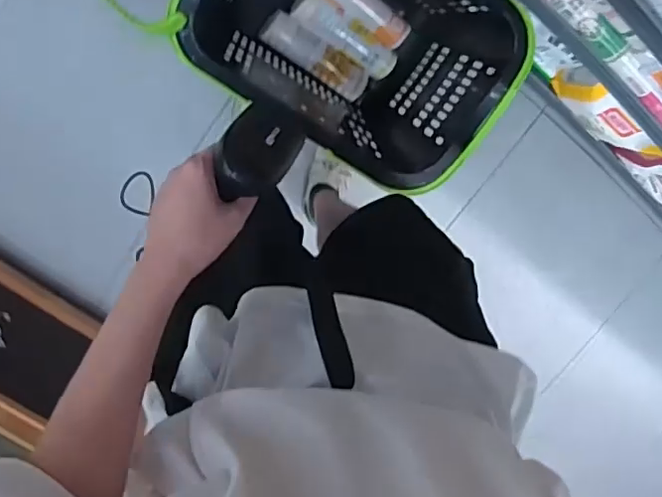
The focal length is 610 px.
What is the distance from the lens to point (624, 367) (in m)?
1.784

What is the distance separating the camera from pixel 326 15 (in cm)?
116.7

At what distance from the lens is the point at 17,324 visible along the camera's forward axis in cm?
120.6

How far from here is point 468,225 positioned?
1.543 metres

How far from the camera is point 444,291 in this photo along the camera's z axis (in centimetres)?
74.1
